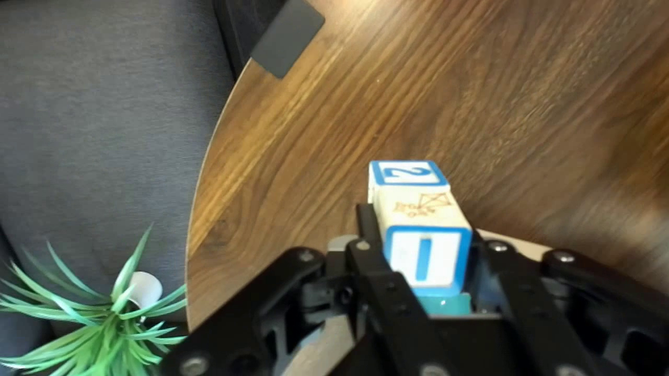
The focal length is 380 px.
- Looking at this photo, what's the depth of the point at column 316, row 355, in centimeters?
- 33.3 cm
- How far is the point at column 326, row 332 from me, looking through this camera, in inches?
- 12.8 in
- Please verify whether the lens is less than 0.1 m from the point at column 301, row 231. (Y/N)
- N
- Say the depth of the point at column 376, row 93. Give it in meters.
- 0.263 m
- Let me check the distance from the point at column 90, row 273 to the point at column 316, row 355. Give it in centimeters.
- 94.3 cm
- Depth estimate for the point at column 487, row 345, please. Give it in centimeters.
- 8.7 cm
